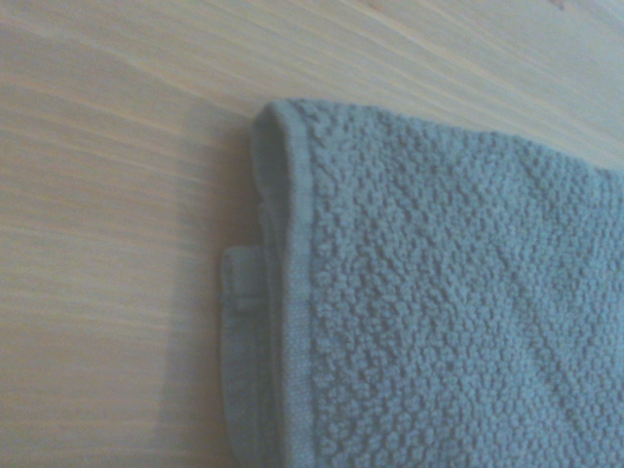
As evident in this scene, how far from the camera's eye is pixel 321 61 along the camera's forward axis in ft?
0.589

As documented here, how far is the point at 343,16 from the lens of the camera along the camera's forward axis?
0.189 m

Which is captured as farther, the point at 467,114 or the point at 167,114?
the point at 467,114

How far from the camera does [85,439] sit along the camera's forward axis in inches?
5.11

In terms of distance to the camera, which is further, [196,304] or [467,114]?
[467,114]

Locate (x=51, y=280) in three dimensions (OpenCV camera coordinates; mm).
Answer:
(-56, 9, 130)

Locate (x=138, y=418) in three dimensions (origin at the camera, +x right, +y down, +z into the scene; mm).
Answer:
(-39, 41, 137)

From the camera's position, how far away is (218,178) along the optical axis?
15.5 centimetres

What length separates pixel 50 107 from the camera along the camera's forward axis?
13.4 centimetres

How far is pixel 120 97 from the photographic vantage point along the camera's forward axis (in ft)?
0.470

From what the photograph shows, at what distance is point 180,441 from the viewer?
0.142 metres

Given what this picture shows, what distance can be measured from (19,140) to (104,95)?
0.023 metres

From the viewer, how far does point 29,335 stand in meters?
0.126

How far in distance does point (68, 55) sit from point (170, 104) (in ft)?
0.083

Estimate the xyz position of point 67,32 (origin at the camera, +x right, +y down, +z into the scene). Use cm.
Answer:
(-5.7, -4.9, 14.0)

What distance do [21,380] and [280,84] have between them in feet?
0.333

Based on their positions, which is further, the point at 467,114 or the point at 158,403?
the point at 467,114

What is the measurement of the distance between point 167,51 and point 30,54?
3.2 cm

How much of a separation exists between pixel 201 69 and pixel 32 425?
95 millimetres

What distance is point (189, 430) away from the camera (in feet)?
0.470

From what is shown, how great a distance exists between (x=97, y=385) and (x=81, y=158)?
0.169 ft
